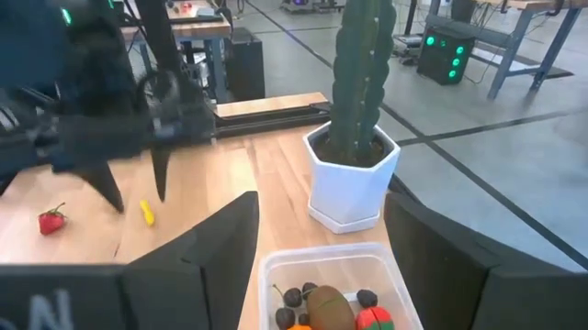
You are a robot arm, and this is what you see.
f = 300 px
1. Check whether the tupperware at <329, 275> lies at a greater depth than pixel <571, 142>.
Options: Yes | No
No
